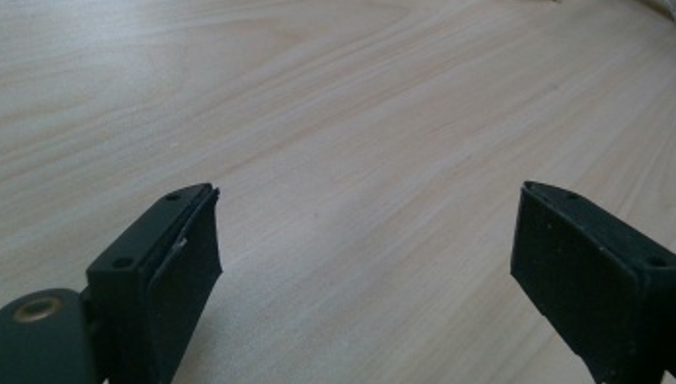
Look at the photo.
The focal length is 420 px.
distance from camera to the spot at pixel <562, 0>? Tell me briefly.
Its depth is about 0.313 m.
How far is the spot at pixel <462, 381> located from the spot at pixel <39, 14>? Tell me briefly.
Estimated: 0.204 m.
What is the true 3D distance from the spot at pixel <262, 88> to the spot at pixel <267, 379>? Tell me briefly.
Estimated: 0.112 m.
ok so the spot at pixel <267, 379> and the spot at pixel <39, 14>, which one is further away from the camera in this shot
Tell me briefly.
The spot at pixel <39, 14> lies farther out.
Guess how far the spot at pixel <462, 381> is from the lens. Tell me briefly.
Somewhere near 0.132 m.
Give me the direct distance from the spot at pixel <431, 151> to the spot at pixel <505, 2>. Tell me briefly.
They're about 0.168 m apart.
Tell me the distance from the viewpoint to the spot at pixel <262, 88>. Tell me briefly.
Its depth is about 0.175 m.
